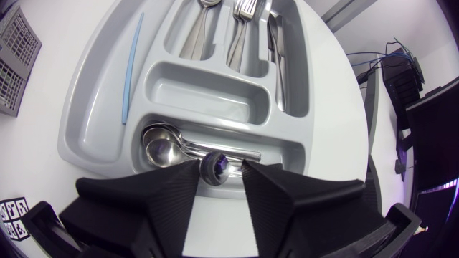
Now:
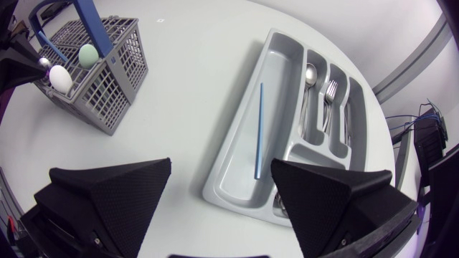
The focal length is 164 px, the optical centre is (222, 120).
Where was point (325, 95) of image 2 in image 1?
[238, 11]
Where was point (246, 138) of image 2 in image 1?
[112, 76]
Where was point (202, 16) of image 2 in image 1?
out of view
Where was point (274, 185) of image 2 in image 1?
[126, 127]
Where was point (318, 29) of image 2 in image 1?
out of view
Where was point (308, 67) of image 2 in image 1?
out of view
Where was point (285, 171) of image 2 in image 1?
on the gripper
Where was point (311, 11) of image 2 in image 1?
out of view
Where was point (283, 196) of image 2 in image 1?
on the gripper
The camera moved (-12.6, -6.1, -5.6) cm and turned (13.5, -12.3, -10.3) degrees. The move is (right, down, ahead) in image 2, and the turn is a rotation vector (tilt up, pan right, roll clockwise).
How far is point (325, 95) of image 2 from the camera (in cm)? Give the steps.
In image 1: (238, 11)
Lens distortion: too large to triangulate
Depth ≈ 31.7 cm
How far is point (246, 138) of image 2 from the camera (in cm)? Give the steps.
In image 1: (112, 76)
Lens distortion: too large to triangulate
Depth ≈ 25.4 cm
